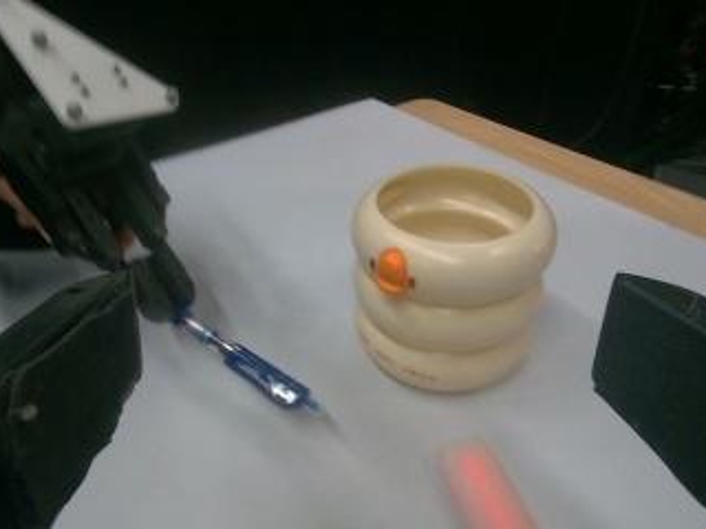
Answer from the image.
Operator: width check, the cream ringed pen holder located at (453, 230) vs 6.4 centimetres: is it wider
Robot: Yes
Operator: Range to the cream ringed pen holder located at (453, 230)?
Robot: 0.296 metres
